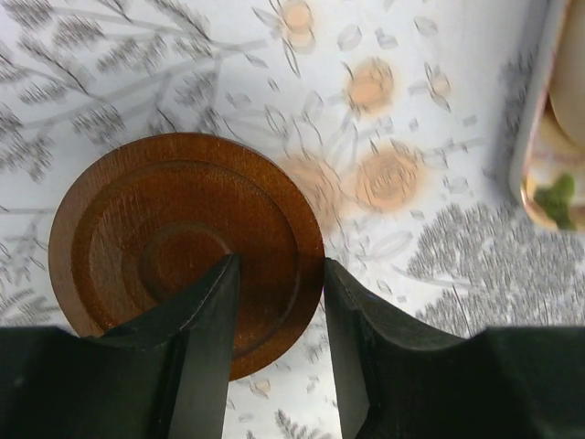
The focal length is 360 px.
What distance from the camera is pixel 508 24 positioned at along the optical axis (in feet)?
0.47

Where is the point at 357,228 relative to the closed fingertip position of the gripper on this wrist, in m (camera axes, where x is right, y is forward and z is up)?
(0.034, 0.010, 0.016)

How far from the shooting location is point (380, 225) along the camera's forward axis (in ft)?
0.53

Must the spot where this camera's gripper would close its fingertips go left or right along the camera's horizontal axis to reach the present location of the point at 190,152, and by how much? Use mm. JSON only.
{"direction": "left", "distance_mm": 34}

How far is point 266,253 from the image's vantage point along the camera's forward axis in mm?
148

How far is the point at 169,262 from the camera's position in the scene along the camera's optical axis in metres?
0.15

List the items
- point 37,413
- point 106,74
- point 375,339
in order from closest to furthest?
1. point 37,413
2. point 375,339
3. point 106,74

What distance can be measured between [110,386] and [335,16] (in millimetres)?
140

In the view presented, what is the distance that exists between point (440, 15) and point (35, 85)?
0.16 metres

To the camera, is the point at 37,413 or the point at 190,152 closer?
the point at 37,413

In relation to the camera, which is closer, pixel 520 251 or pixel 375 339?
pixel 375 339

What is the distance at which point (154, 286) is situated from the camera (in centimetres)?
14.8

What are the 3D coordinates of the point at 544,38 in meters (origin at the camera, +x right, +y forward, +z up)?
(0.101, 0.138, 0.072)

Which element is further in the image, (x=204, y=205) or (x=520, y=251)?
(x=520, y=251)

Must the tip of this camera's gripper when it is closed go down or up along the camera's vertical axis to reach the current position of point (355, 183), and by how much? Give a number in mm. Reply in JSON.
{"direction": "up", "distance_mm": 35}

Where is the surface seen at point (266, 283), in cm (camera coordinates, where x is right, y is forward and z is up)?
(-0.8, 15.2, -2.5)

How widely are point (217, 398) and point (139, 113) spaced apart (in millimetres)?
105

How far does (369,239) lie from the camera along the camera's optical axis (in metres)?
0.16

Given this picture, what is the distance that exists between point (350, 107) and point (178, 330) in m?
0.11

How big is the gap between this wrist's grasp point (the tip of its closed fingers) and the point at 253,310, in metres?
0.02

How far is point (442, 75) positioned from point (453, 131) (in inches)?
0.92

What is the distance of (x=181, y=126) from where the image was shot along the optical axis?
0.14 metres

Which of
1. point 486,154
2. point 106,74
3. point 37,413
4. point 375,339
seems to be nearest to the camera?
point 37,413

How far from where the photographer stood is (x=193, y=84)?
0.447 feet

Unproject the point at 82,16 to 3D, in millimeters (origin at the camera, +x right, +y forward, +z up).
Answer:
(-72, 126, 73)

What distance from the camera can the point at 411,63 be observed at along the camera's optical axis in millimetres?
143

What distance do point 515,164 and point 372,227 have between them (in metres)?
0.07
